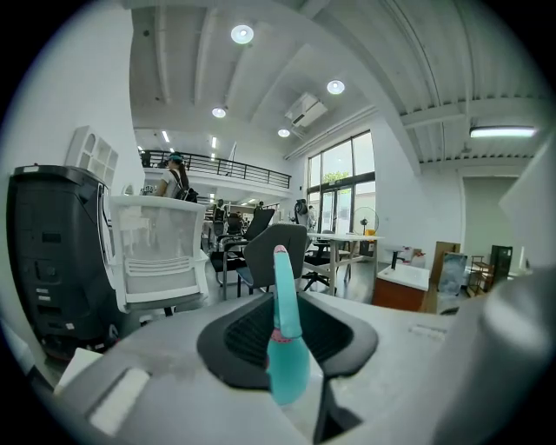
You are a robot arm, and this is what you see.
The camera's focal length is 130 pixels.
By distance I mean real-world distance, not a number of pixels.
How far do you reckon the point at column 353, row 291 is from the point at column 321, row 149?
=> 5.14 meters
Looking at this photo, is the point at column 385, row 250 farther from the camera than the point at column 207, row 160?
=> no
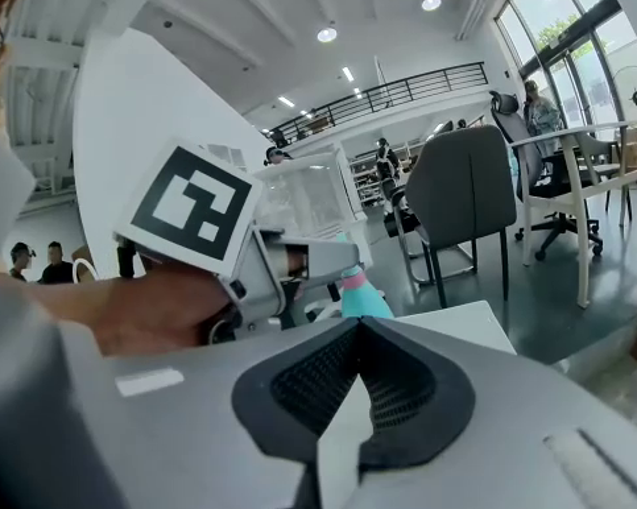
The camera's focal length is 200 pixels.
How far do you reckon the teal bottle near column 362, row 299 is from the point at column 239, row 128?
=> 3.86 meters
Looking at this photo, is the point at column 253, row 89 farther from the camera than the teal bottle near column 362, row 299?
=> yes
